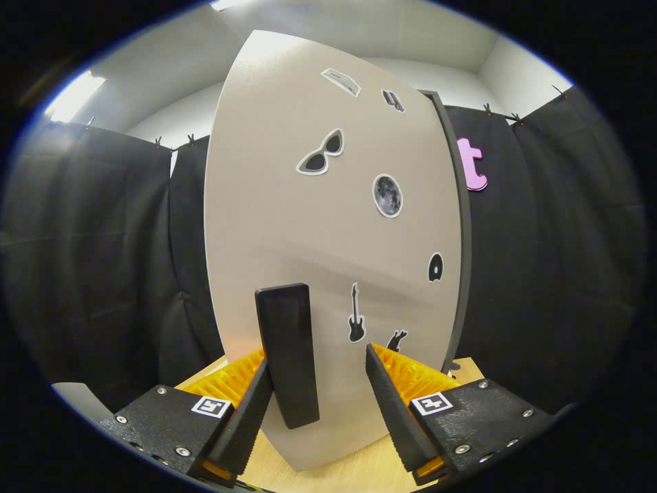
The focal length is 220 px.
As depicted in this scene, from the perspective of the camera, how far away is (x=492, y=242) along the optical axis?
2.681ft

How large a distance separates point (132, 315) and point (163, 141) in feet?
4.512

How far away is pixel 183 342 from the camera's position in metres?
0.824

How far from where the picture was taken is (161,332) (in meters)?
0.747

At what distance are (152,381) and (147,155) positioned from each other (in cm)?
125.8

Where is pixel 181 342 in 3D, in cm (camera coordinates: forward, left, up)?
(81.9, 70.8, -52.8)

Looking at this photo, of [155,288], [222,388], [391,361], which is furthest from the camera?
[155,288]

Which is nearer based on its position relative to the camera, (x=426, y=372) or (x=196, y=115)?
(x=426, y=372)

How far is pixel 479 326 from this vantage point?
0.829m

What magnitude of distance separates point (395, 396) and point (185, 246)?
43.01 inches

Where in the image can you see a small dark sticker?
[397, 339]

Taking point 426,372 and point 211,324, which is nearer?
point 426,372

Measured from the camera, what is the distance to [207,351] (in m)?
0.908

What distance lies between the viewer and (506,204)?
777 mm

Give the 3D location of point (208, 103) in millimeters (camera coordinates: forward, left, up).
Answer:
(1054, 794, 1131)

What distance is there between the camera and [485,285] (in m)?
0.829

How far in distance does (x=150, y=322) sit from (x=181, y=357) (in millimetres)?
255

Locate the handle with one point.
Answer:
[288, 356]

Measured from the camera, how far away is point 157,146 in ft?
2.637

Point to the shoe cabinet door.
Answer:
(313, 226)
